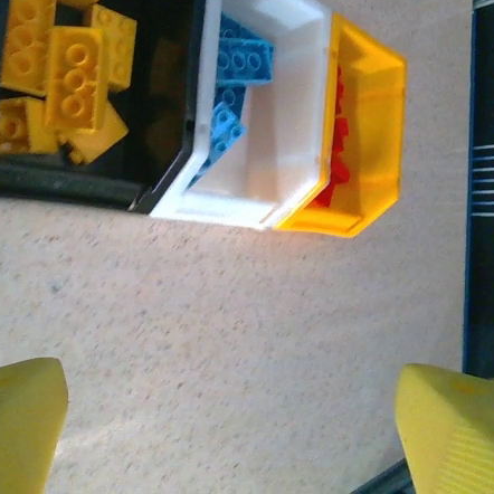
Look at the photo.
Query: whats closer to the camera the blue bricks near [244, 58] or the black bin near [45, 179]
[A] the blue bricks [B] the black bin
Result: B
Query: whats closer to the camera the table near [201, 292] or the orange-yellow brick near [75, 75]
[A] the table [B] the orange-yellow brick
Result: B
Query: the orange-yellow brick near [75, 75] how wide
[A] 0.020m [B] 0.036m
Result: B
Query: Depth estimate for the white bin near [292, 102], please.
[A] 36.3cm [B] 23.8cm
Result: A
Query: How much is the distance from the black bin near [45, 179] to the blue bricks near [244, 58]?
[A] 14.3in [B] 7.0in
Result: B
